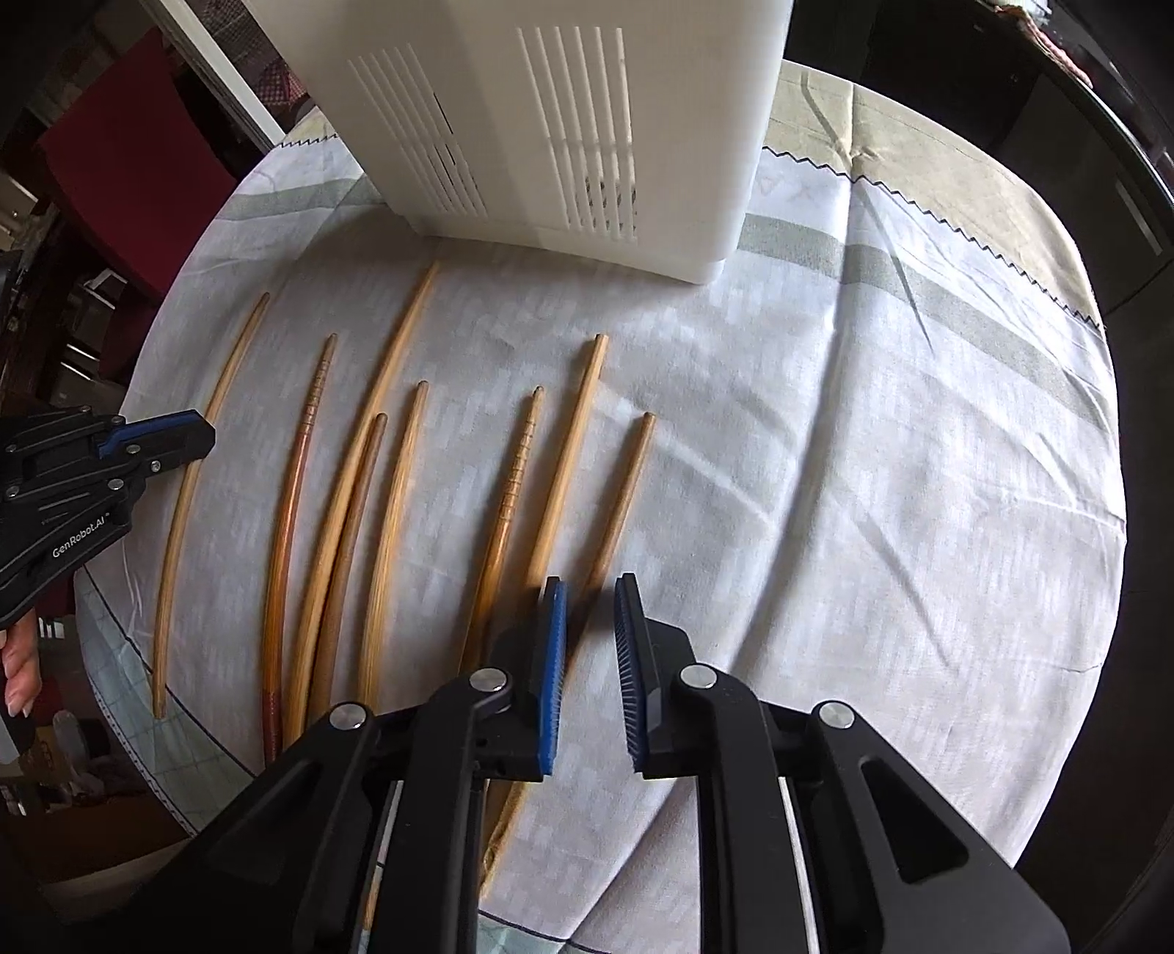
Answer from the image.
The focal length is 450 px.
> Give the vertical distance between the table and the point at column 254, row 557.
It's 0cm up.
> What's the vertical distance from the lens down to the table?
The camera is at 13cm.
